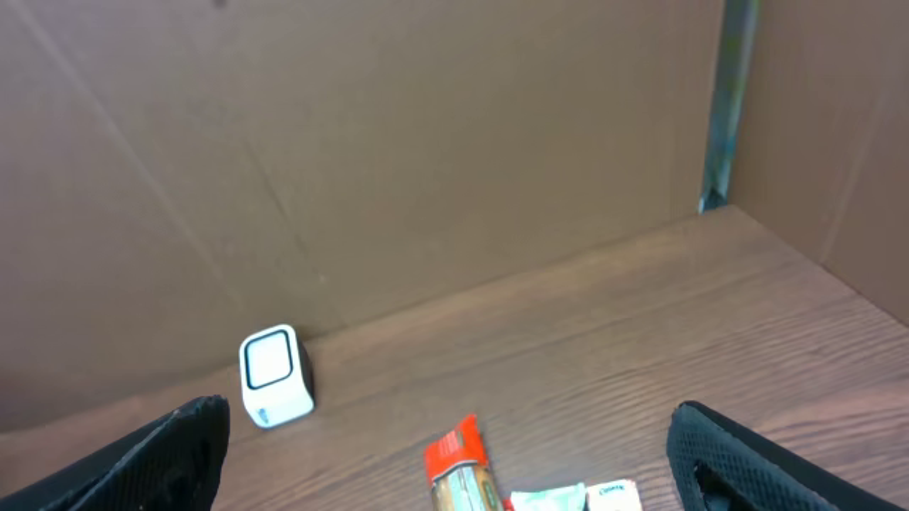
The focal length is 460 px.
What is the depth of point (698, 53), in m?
0.638
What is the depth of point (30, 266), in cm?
64.5
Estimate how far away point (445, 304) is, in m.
0.805
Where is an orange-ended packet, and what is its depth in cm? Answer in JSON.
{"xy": [459, 476], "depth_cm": 50.5}
